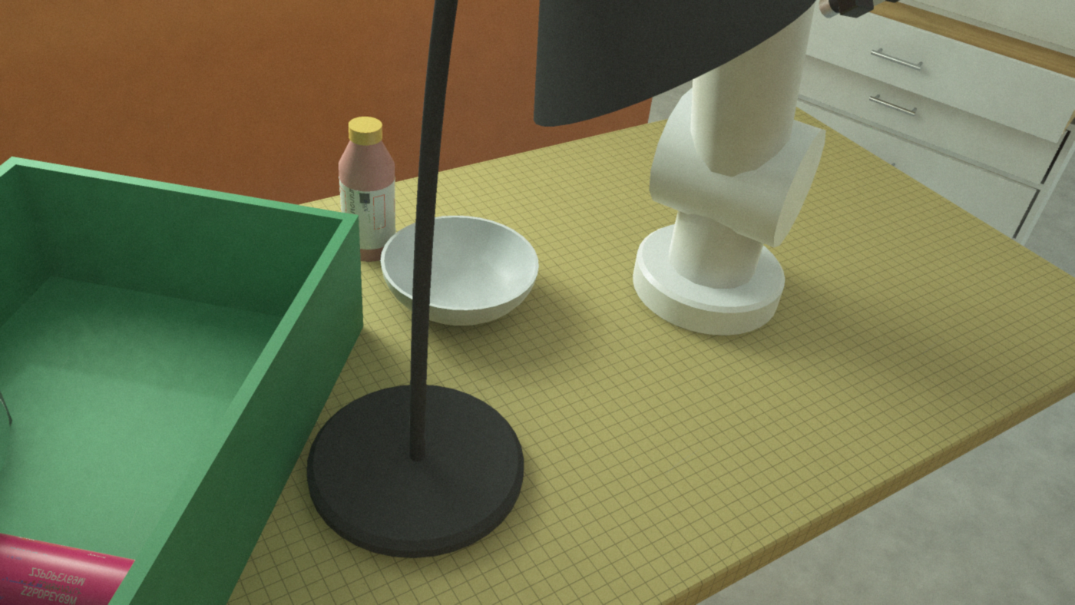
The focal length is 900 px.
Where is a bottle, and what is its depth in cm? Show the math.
Position in the image: (368, 186)
Opposite edges: (364, 116), (369, 261)
Span in the image = √((369 - 364)² + (261 - 116)²) = 145 px
Actual span ≈ 14.2 cm
Distance = focal length × actual span / span in the image = 900 × 14.2 / 145 = 88.1 cm
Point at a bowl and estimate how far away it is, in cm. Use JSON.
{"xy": [464, 269], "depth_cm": 87.5}
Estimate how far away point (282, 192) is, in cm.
123.7
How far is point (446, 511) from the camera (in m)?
0.634
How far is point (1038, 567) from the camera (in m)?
1.642
